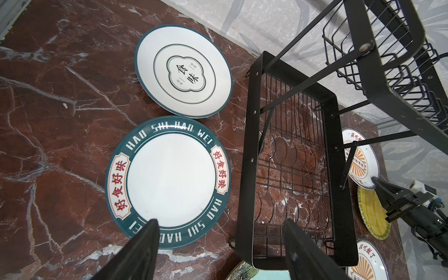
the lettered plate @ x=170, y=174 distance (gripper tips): 200 mm
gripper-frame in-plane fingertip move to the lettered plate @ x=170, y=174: left 91 mm, down 86 mm
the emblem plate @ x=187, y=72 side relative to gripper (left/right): left
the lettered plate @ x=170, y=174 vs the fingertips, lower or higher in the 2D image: higher
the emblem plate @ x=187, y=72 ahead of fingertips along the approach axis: 301 mm
